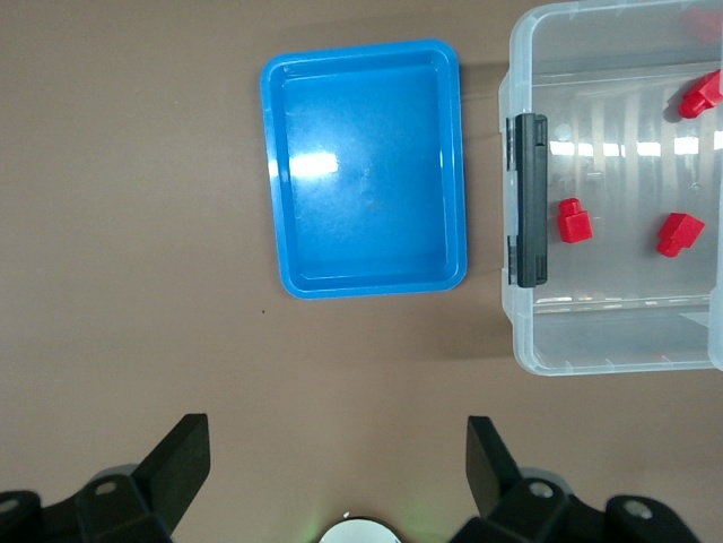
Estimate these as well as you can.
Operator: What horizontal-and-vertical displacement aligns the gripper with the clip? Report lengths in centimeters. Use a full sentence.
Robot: Along its own axes, the gripper should go toward the clip by 17.8 centimeters right and 11.7 centimeters up.
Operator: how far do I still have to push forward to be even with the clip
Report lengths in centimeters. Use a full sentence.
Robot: Ignoring sideways offset, the clip is ahead of the fingertips along the tool axis by 29.7 centimeters.
